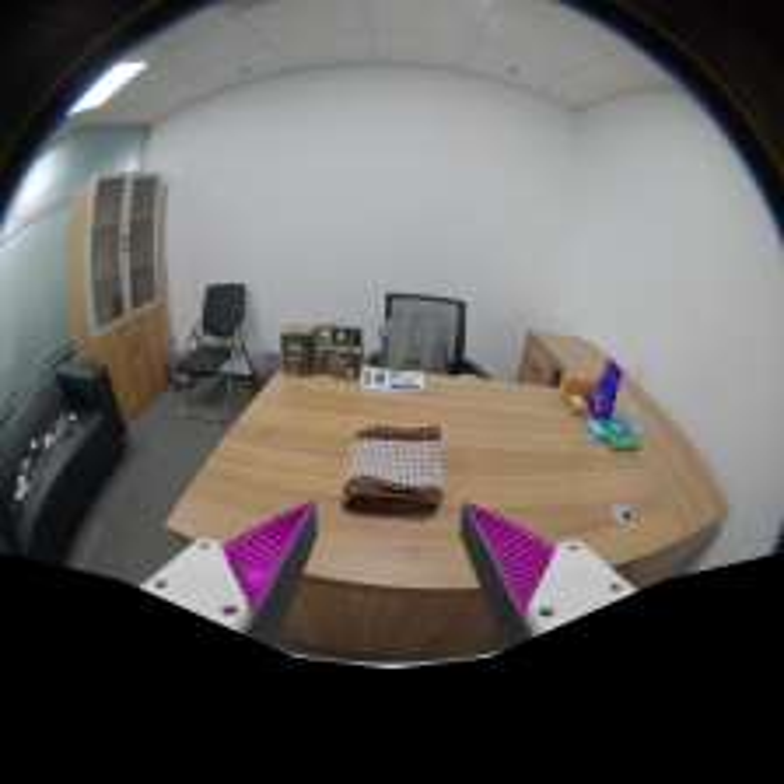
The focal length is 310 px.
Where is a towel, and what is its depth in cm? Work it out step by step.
Location: (390, 470)
Edges: (352, 468), (440, 473)
Span in the image = √((440 − 352)² + (473 − 468)²) = 88 px
Real span ≈ 16.4 cm
Depth = focal length × real span ÷ span in the image = 310 × 16.4 ÷ 88 = 57.8 cm
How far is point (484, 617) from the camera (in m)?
0.485
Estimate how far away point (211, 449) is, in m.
1.595
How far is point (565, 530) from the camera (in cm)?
48.2
